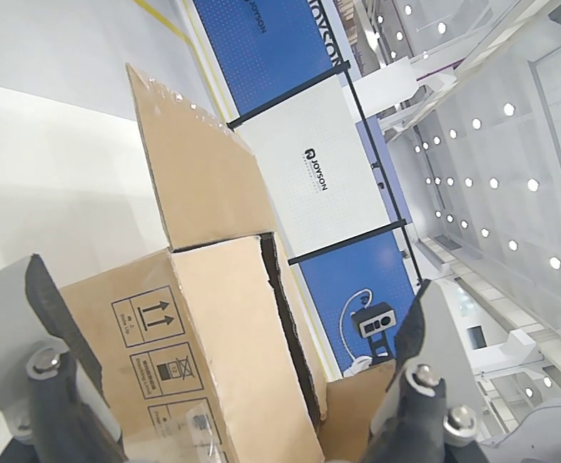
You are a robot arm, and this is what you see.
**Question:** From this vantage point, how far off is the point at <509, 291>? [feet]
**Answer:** ~20.7 ft

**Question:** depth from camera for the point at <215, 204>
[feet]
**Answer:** ~0.9 ft

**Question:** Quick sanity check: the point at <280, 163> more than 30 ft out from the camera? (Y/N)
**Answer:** N

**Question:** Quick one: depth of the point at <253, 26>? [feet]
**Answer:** ~9.9 ft

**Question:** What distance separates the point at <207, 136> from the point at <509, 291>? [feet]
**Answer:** ~24.3 ft

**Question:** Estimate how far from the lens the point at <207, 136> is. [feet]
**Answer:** ~1.0 ft

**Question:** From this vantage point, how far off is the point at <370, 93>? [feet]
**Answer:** ~18.0 ft

